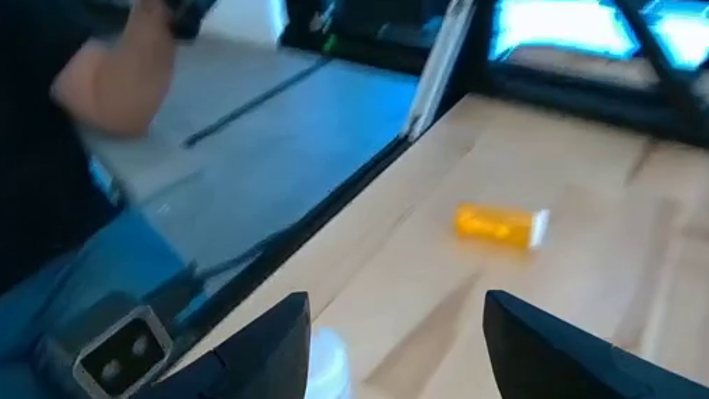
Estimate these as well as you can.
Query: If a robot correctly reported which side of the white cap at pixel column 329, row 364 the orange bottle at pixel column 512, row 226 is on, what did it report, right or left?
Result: Right
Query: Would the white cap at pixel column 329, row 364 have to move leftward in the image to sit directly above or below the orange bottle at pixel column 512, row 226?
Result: No
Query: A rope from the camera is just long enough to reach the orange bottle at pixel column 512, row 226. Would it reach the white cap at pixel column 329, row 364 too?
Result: Yes
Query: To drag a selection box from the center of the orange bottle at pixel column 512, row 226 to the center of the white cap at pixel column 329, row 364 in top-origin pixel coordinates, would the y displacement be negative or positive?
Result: Positive
